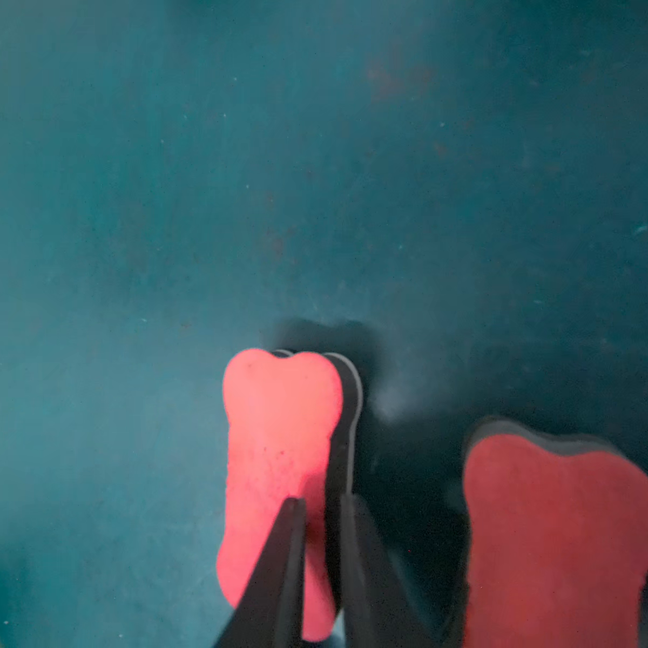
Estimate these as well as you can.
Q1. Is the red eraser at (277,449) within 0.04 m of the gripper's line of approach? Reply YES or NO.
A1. YES

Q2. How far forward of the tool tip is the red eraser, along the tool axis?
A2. 0.011 m

